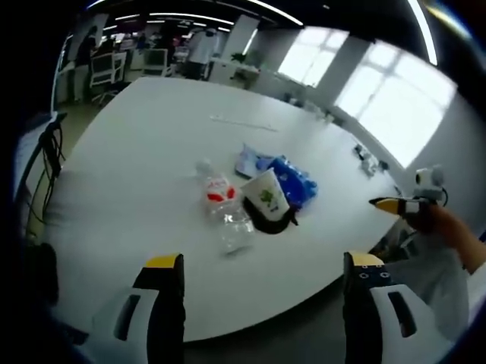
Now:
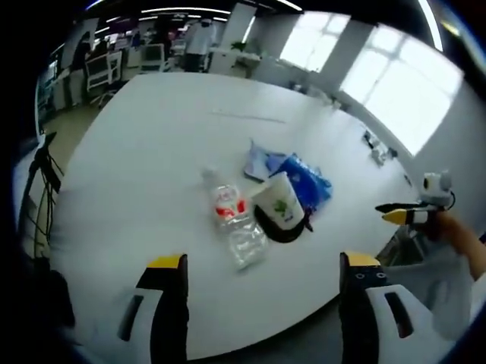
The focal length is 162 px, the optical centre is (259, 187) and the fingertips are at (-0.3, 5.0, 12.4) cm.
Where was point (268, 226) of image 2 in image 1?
[256, 216]
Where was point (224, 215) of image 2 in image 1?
[214, 200]
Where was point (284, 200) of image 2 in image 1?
[270, 190]
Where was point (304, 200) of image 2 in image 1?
[291, 199]
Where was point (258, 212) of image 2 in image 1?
[247, 203]
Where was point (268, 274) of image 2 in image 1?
[255, 261]
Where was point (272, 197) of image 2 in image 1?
[259, 187]
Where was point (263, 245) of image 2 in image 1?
[251, 233]
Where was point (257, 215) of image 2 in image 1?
[245, 206]
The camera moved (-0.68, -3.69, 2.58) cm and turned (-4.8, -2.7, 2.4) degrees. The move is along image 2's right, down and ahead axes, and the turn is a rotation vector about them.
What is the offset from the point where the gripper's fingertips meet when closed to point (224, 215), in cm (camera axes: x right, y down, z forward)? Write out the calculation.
In image 1: (214, 200)
Lens distortion: small
Without the rotation = (214, 200) rotated by (4.8, 2.7, -2.4) degrees = (223, 188)
Parallax in y = 188 - 215 = -27 px
Pixels from centre = 188 - 187 = 1 px
Depth = (focal length · move down - pixels from centre · move ahead) / parallax = (162 · (-3.69) - 1 · 2.58) / (-27) = (-597.78 - 2.58) / (-27) = -600.36 / (-27) = 22.2 cm
Right of the camera ≈ -4.9 cm
Down from the camera ≈ 4.1 cm
Offset = (right, down, depth) - fingertips = (-4.9, 4.1, 22.2) - (-0.3, 5.0, 12.4) = (-4.6, -0.9, 9.8) cm
Between the fingers? no
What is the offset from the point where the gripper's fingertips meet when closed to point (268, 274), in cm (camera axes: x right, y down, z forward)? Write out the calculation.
In image 1: (255, 261)
Lens distortion: too large to triangulate
Depth by eye ≈ 23.1 cm
Right of the camera ≈ 1.5 cm
Down from the camera ≈ 14.1 cm
Offset = (right, down, depth) - fingertips = (1.5, 14.1, 23.1) - (-0.3, 5.0, 12.4) = (1.8, 9.1, 10.7) cm
Between the fingers? no
